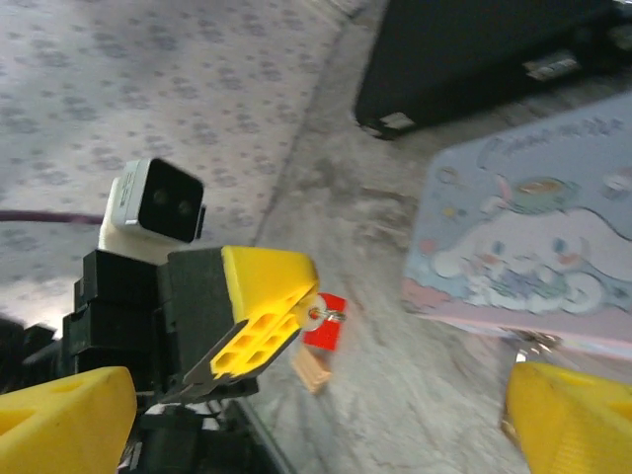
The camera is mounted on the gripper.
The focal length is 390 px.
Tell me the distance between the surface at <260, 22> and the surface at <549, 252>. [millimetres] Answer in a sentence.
The real-world distance between the surface at <260, 22> and the surface at <549, 252> is approximately 727 millimetres.
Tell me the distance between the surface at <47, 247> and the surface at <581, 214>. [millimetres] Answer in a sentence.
The real-world distance between the surface at <47, 247> and the surface at <581, 214> is approximately 720 millimetres.
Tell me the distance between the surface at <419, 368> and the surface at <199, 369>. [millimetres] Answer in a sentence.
The real-world distance between the surface at <419, 368> and the surface at <199, 369> is approximately 230 millimetres.
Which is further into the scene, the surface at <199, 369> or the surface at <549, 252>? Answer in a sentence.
Comparing the surface at <199, 369> with the surface at <549, 252>, the object at greater depth is the surface at <549, 252>.
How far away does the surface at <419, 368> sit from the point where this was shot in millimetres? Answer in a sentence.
The surface at <419, 368> lies at roughly 334 millimetres from the camera.
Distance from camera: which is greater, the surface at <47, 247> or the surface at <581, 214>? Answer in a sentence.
In terms of distance to the camera, between the surface at <47, 247> and the surface at <581, 214> the larger belongs to the surface at <47, 247>.
